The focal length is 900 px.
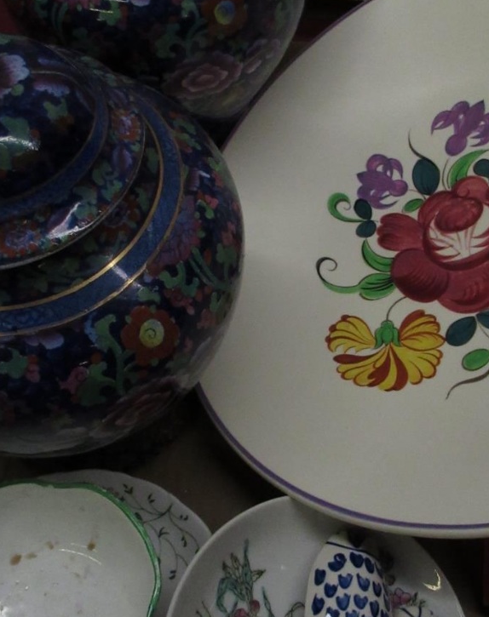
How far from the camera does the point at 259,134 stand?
2.52ft

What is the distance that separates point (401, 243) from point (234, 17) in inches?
8.7

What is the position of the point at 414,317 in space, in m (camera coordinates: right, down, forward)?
(0.13, 0.01, 0.67)

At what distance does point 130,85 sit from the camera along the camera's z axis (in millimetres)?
524

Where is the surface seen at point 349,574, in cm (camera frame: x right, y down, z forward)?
(7, 17, 56)

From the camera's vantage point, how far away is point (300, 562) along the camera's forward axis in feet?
2.05

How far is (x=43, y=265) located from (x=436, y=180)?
0.39m

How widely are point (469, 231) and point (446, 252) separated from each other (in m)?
0.02

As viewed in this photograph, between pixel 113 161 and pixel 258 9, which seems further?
pixel 258 9

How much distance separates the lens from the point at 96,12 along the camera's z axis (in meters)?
0.59

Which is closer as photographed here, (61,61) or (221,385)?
(61,61)

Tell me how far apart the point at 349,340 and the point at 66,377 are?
27 cm

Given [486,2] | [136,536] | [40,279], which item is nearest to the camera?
[40,279]

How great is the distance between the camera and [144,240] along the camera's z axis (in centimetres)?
47

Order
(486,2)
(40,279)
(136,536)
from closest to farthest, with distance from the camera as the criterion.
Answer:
(40,279) → (136,536) → (486,2)

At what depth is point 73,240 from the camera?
1.41 ft

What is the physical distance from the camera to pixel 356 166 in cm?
75

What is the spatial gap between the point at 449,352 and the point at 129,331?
0.27 metres

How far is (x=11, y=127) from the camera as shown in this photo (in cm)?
42

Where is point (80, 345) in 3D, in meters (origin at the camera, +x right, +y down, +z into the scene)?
(-0.08, 0.02, 0.46)

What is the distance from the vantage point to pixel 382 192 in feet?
2.41

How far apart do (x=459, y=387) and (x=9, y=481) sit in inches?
12.6

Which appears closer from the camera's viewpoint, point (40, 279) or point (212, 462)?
point (40, 279)
